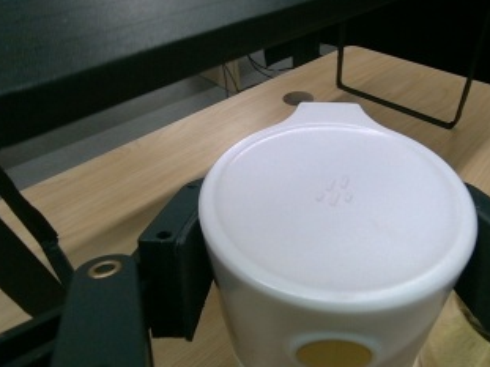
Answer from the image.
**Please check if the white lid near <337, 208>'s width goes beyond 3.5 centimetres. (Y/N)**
Y

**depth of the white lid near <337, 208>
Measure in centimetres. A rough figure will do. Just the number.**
7

